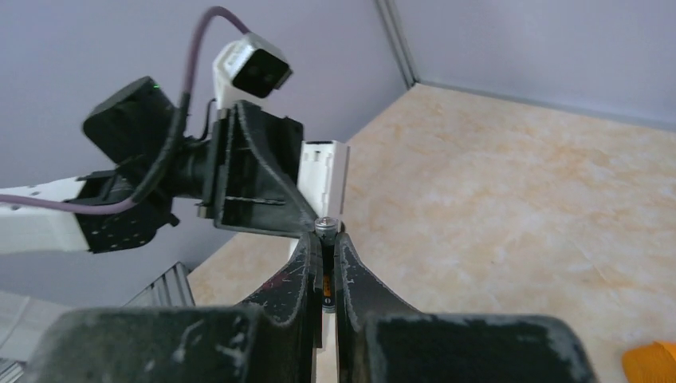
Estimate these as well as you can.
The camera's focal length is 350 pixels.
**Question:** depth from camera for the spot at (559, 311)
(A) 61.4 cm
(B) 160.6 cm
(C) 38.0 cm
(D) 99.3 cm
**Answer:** C

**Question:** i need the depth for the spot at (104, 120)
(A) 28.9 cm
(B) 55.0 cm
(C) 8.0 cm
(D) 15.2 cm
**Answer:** A

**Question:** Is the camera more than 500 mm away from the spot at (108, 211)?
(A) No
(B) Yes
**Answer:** A

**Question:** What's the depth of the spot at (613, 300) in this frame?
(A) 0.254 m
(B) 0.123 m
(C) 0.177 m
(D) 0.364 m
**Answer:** D

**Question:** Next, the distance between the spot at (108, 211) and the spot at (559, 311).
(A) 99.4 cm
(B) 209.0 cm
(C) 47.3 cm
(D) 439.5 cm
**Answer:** C

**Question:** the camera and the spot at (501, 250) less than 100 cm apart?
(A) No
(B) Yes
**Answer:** B

